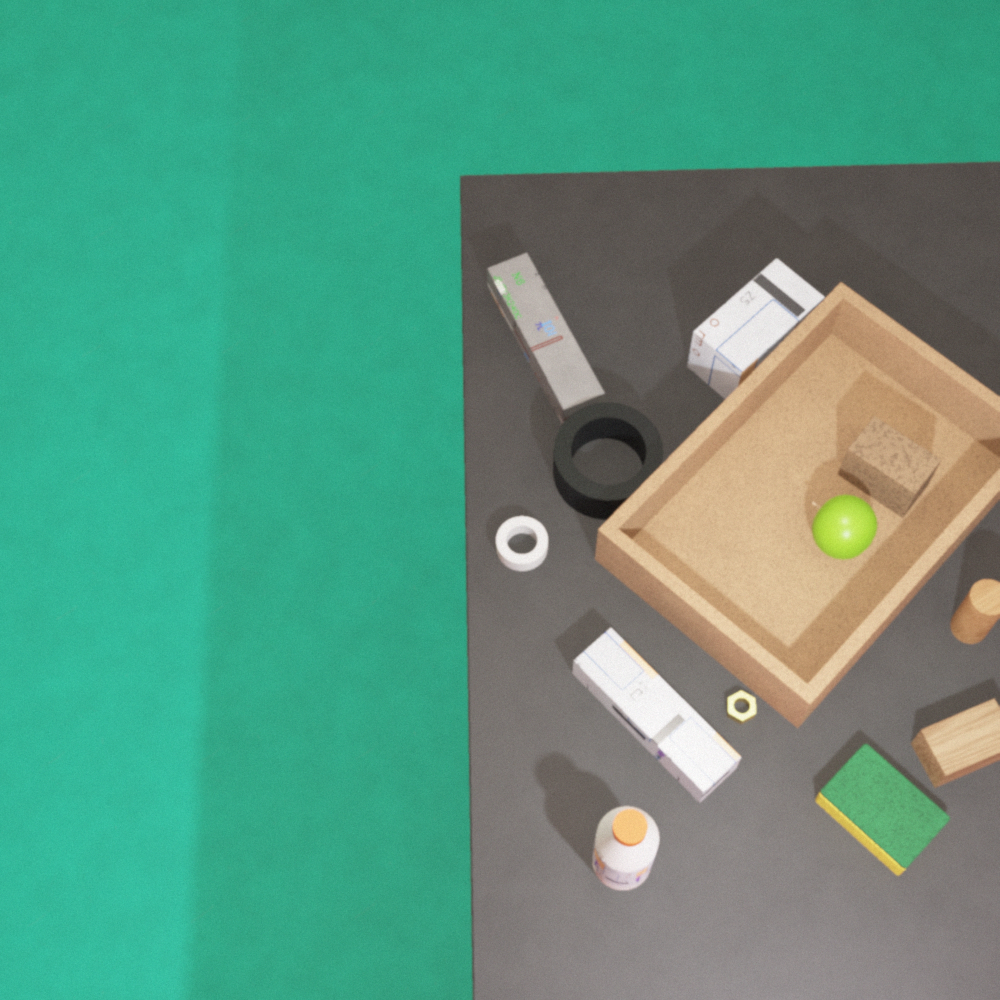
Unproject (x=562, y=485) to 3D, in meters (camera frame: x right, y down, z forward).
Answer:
(0.063, -0.015, 1.665)

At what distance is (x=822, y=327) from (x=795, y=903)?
0.59 metres

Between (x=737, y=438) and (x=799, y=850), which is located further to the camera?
(x=737, y=438)

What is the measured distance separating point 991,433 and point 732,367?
27.3 cm

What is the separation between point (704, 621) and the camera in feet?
5.13

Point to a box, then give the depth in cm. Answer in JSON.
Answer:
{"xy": [750, 327], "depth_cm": 168.7}

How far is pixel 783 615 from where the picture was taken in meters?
1.63

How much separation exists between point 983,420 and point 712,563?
0.31 metres

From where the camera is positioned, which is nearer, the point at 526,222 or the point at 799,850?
the point at 799,850

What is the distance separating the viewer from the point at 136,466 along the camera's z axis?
8.014ft

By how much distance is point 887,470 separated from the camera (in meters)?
1.63

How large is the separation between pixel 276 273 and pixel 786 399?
1.10 metres

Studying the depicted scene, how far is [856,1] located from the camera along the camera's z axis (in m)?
2.80

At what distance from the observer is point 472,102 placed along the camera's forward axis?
8.912ft

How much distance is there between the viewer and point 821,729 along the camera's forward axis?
1.58 meters

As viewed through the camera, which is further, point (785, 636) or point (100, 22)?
point (100, 22)

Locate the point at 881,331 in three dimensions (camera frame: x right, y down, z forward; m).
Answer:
(0.392, -0.173, 1.693)

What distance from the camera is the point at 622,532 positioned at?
1.59 meters
